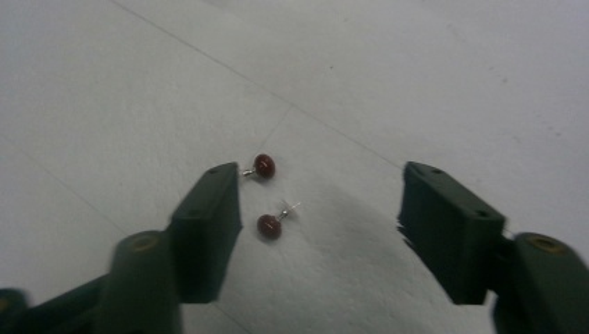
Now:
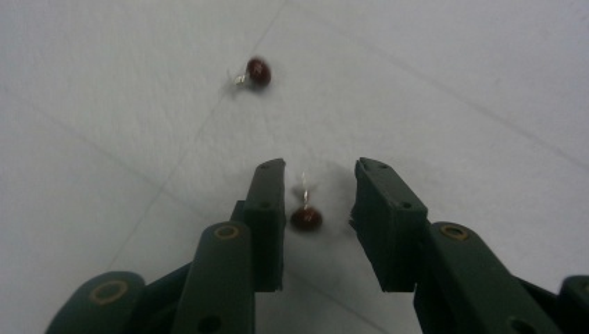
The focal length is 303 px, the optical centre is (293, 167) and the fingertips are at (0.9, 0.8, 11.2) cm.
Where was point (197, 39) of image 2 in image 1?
[214, 134]
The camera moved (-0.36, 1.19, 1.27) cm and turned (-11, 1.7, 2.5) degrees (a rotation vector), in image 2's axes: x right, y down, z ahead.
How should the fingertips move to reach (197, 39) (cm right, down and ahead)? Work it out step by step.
Match in image 1: (214, 134)
Lens distortion: small
With the camera's turn undone = (214, 134) rotated by (11, -1.7, -2.5) degrees = (198, 77)
Shift in y = 77 - 39 = 38 px
Pixels from centre = 77 - 167 = -90 px
Depth = (focal length * move down - pixels from centre * move ahead) / shift = (303 * 1.19 - (-90) * 1.27) / 38 = (360.57 - (-114.3)) / 38 = 474.87 / 38 = 12.5 cm
Right of the camera = (x - centre x) * depth / focal length = (197 - 293) * 12.5 / 303 = -4.0 cm
Down from the camera = (y - centre y) * depth / focal length = (39 - 167) * 12.5 / 303 = -5.3 cm
From the fingertips = (right, down, depth) - fingertips = (-4.0, -5.3, 12.5) - (0.9, 0.8, 11.2) = (-4.9, -6.1, 1.3) cm
Between the fingers? no
